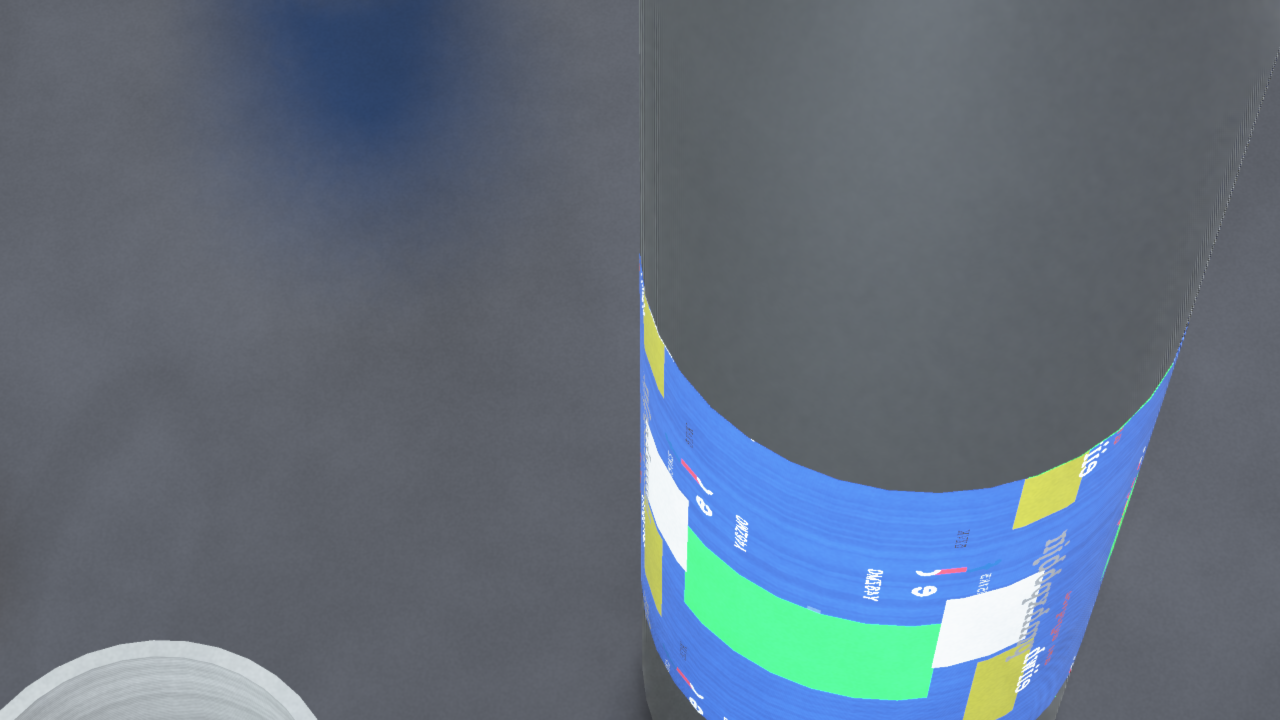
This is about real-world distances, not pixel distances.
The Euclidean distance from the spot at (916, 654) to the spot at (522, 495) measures 14.8 centimeters.
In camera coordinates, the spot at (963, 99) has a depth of 31.2 centimeters.
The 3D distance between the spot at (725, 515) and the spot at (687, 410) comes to 2.3 centimeters.
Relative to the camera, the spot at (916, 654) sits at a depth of 43.4 centimeters.
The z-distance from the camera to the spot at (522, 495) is 56.1 centimeters.
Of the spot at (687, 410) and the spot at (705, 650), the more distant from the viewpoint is the spot at (705, 650).
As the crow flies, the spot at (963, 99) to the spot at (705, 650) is 17.7 centimeters.
